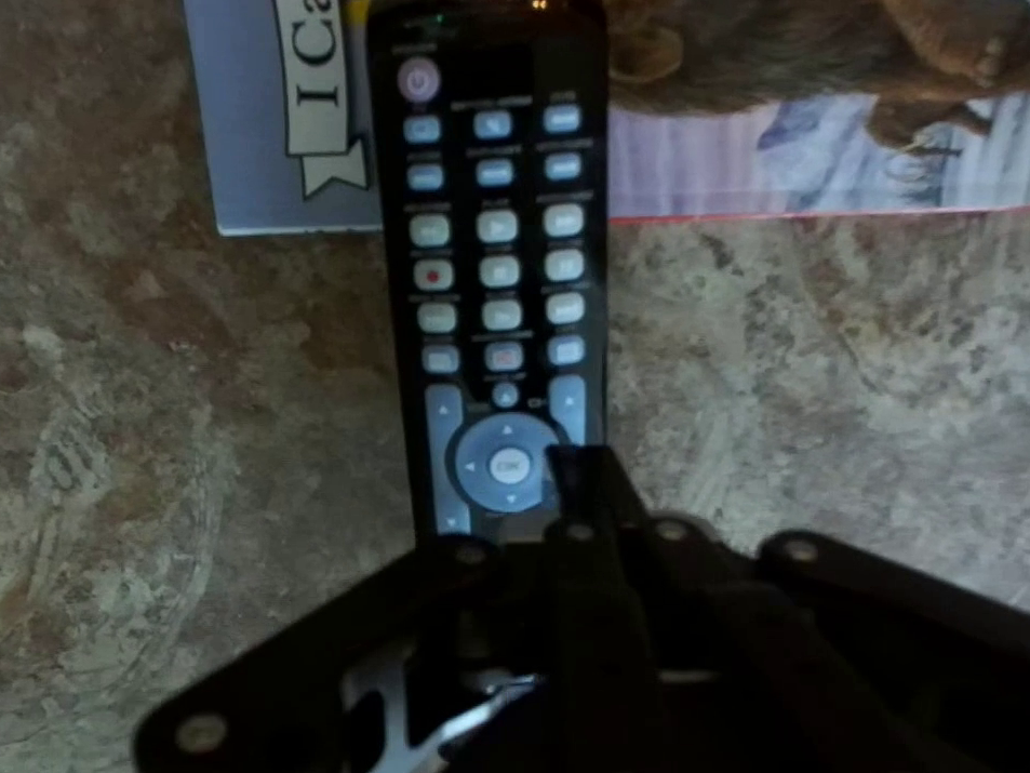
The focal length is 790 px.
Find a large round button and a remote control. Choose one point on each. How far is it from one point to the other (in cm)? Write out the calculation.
Large round button: at (503, 444), depth ~ 16.6 cm
Remote control: at (487, 66), depth ~ 14.0 cm
Offset in the image plane ~ 6.9 cm
Depth offset = 16.6 - 14.0 = 2.6 cm
Straight-line distance = sqrt(offset in the image plane**2 + depth offset**2) = sqrt(6.9**2 + 2.6**2) = 7.4 cm
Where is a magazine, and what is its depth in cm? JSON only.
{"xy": [800, 155], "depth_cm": 18.3}
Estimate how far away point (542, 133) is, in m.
0.14
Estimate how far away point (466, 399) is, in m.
0.16
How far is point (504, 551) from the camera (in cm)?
13.0
